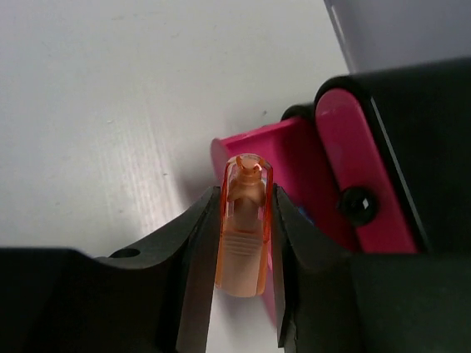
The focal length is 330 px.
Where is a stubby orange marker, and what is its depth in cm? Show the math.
Position in the image: (241, 241)
Edges: (240, 297), (251, 154)
Size in pixels = √((251 - 240)² + (297 - 154)²) = 143 px
Physical size ≈ 6.4 cm
Depth = focal length × physical size / size in pixels = 330 × 6.4 / 143 = 14.8 cm
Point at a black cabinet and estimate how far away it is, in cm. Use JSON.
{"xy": [447, 145], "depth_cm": 25.3}
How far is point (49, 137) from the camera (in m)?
0.29
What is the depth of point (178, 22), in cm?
38.4
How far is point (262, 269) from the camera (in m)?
0.14
